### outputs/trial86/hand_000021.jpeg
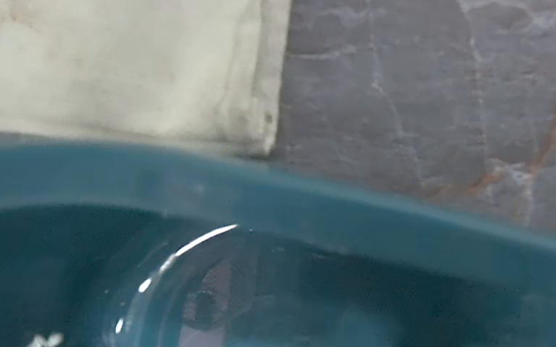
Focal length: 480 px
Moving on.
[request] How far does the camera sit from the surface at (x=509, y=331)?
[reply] 10.2 cm.
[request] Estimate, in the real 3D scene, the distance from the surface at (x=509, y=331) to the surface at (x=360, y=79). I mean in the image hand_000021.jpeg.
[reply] 6.5 cm.
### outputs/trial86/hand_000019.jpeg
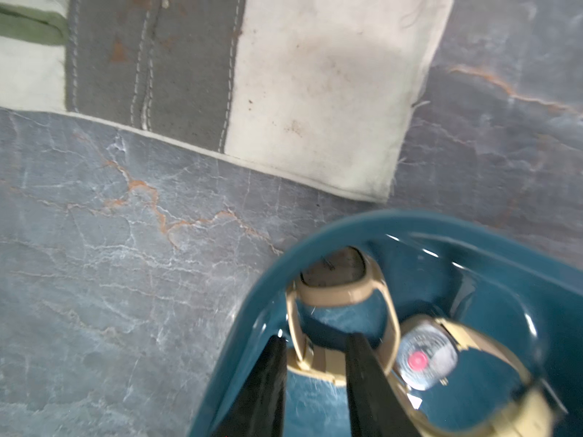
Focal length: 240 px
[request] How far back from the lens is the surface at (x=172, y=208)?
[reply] 13.5 cm.
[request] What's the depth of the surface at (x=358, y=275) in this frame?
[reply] 10.1 cm.
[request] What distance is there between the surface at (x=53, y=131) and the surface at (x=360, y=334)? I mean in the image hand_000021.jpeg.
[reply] 7.8 cm.
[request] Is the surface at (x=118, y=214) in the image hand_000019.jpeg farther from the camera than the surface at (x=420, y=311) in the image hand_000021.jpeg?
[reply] Yes.
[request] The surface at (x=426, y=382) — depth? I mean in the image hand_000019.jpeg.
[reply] 12.5 cm.
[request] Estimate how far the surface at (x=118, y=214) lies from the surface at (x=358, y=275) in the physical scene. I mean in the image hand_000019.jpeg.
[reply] 12.9 cm.
